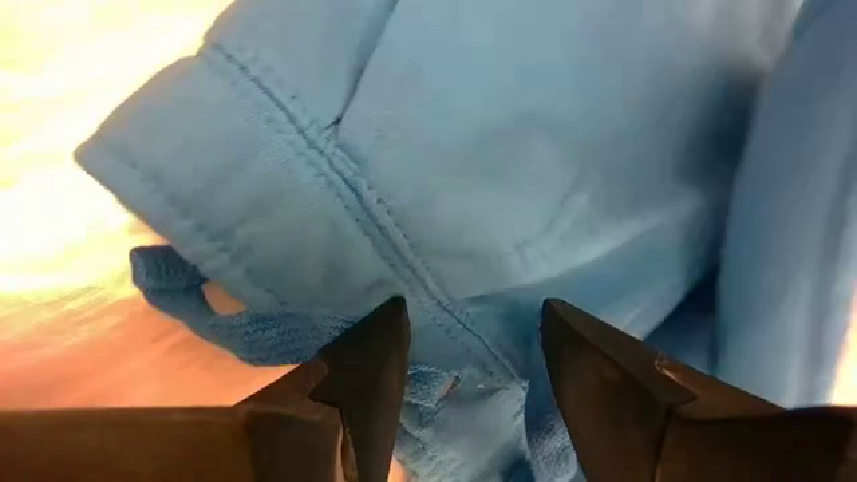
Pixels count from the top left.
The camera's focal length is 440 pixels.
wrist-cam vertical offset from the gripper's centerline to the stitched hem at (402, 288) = up: 1 cm
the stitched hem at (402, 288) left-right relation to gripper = left
